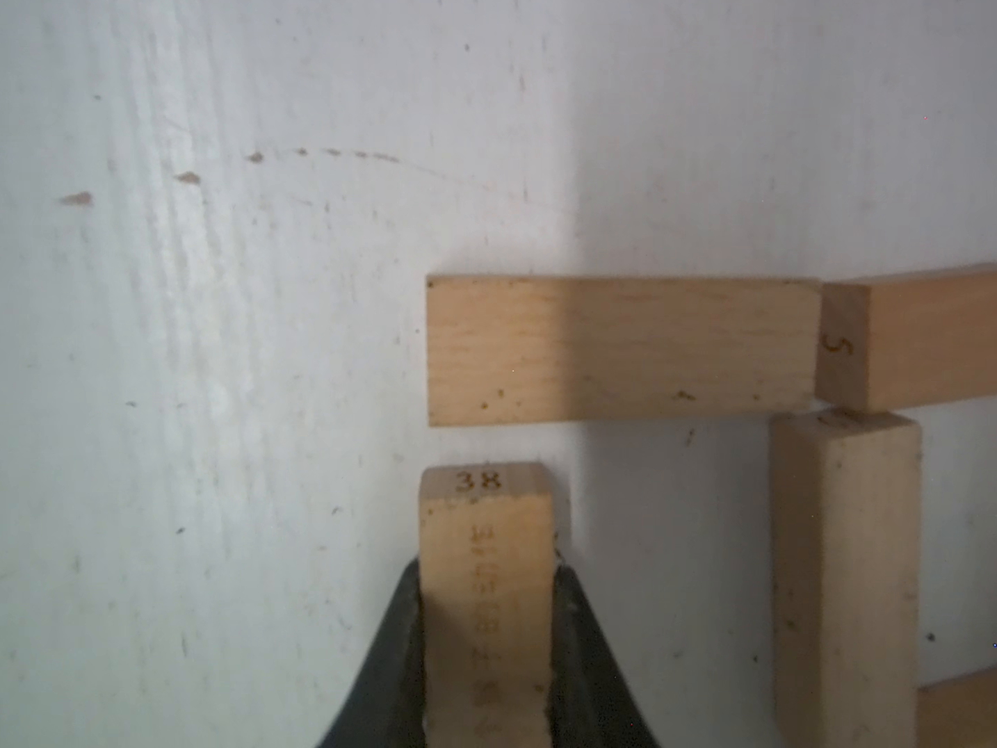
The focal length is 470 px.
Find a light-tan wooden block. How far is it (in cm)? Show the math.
Position in the image: (539, 350)
Edge pixels: (427, 351), (814, 351)
Apparent size = 814 − 427 = 387 px
Real size ≈ 7.4 cm
Distance from the camera = focal length × real size ÷ apparent size = 470 × 7.4 ÷ 387 = 9.0 cm
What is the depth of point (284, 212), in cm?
8.6
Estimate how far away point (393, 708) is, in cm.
6.3
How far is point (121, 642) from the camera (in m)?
0.090
